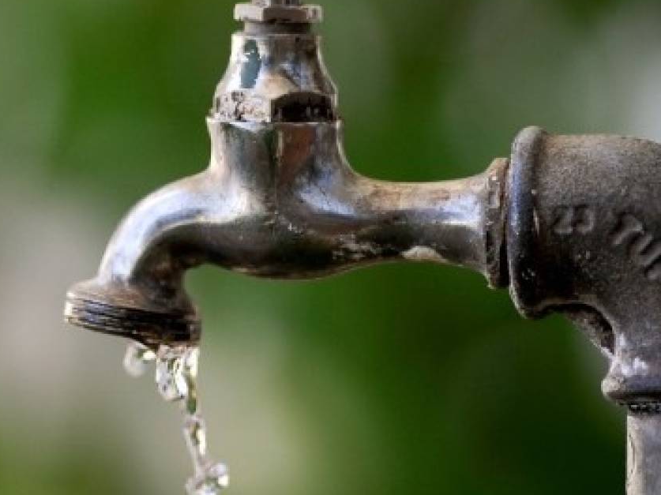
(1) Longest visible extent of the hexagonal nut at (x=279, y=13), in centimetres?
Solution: 1.7cm
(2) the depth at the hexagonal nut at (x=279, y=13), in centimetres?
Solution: 50.9cm
